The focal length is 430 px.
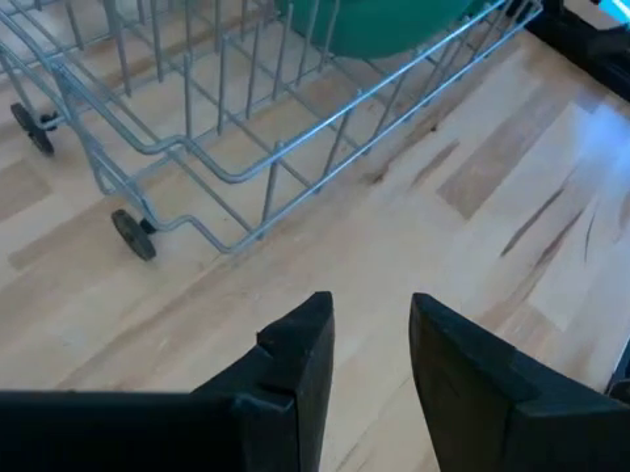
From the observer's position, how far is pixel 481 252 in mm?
409

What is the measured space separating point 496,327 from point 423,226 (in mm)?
113

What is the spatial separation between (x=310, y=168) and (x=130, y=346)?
22.2 cm

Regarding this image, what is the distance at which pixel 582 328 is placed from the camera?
393 millimetres

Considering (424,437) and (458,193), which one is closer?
(424,437)

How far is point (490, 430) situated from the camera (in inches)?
2.40

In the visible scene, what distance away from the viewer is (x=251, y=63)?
0.46 m

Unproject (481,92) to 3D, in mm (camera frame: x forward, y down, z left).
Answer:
(528, -179, -207)

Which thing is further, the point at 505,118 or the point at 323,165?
the point at 505,118

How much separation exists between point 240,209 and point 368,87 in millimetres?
222

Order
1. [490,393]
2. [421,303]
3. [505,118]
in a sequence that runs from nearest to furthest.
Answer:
1. [490,393]
2. [421,303]
3. [505,118]

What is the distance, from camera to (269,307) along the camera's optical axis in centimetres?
33.8

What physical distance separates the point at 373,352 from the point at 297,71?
0.31 metres

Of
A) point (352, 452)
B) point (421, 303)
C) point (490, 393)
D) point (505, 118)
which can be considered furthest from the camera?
point (505, 118)

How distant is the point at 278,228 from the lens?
1.228ft

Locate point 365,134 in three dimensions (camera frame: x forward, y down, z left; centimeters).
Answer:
(45.1, -10.8, -5.4)

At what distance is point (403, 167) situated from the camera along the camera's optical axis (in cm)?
44.0

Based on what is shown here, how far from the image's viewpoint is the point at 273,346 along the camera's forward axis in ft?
0.24

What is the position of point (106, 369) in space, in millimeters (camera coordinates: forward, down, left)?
(291, 92, 143)

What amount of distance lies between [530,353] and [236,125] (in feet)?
1.13

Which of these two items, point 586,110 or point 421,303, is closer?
point 421,303

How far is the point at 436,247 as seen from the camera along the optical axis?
15.81 inches

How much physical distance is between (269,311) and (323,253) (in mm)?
71
